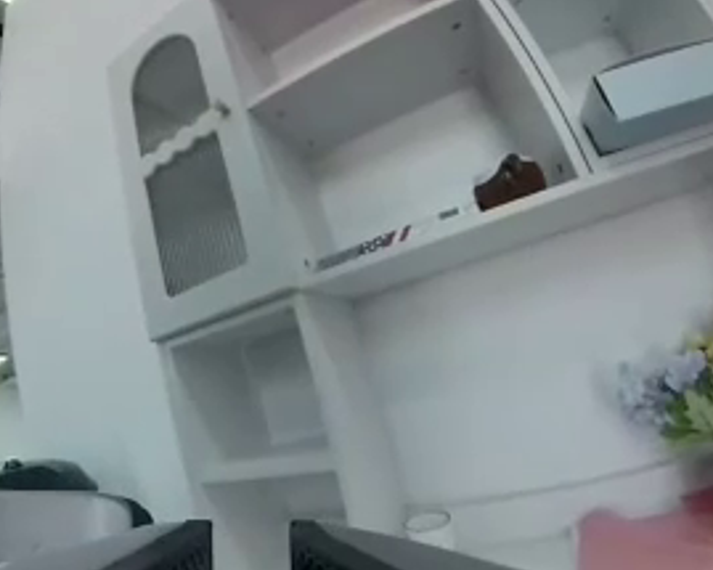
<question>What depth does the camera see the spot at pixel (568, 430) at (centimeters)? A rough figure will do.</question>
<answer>Roughly 66 cm</answer>
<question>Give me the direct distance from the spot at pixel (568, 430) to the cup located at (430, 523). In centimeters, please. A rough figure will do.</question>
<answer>Roughly 29 cm</answer>
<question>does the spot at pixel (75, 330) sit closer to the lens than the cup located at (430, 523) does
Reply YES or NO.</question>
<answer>NO</answer>
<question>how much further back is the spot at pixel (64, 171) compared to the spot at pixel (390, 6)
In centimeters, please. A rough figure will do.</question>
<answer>Roughly 34 cm</answer>
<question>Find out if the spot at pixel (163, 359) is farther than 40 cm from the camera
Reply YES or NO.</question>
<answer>YES</answer>
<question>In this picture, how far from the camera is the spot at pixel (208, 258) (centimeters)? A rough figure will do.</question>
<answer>Roughly 61 cm</answer>
